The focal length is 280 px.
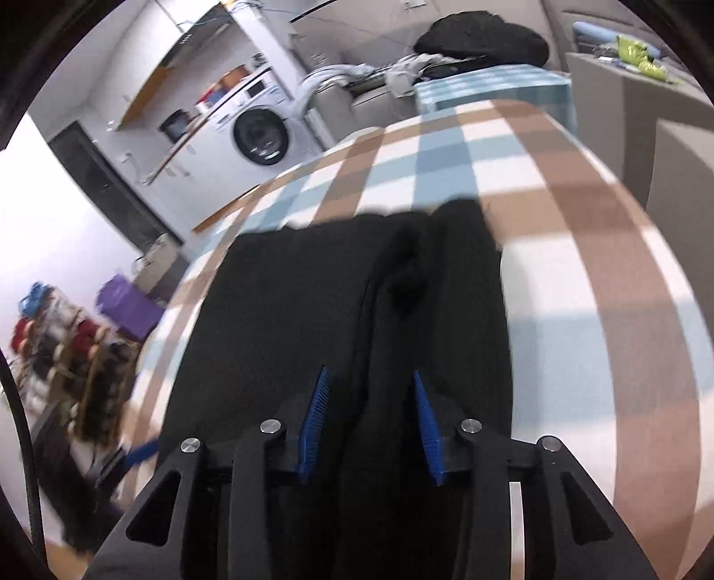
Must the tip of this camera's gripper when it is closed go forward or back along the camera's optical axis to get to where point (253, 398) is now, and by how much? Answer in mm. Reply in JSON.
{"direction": "forward", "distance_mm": 25}

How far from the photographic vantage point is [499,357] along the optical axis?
121 mm

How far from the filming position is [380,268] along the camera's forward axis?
6.81 inches

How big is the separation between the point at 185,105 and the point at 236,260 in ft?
9.57

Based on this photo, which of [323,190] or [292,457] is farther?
[323,190]

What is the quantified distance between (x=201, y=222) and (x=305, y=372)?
3.17 metres

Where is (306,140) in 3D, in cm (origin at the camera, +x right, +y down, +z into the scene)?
(-47.0, -123.1, 172.6)

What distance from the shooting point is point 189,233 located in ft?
8.61

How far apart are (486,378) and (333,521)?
0.319ft

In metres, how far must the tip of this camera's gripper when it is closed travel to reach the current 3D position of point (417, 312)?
0.05

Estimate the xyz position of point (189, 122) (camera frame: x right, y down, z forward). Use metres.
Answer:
(-1.686, -1.736, 1.714)

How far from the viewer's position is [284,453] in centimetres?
6.9

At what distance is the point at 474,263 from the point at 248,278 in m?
0.19

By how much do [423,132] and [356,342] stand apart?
1.238 feet

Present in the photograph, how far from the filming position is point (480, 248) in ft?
0.53

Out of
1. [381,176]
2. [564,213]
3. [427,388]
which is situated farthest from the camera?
[381,176]

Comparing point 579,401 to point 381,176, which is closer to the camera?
point 579,401

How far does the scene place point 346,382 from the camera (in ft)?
0.45

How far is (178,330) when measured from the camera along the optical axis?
29.9cm

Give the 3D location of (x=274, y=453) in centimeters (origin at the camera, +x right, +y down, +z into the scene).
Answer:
(-2.8, 4.3, 6.9)

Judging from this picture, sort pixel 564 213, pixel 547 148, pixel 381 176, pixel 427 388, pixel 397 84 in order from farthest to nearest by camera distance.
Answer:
pixel 397 84 > pixel 381 176 > pixel 547 148 > pixel 564 213 > pixel 427 388

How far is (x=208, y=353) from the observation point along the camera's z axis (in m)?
0.19

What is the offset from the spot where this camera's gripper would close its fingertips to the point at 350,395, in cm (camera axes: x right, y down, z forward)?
(-1.1, 0.7, 0.3)

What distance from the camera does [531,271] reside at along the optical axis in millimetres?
163

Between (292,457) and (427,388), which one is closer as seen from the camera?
(292,457)

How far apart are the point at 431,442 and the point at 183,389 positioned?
0.662ft

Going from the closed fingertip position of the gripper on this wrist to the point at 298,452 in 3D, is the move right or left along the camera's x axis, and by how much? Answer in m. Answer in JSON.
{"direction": "left", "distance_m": 0.022}
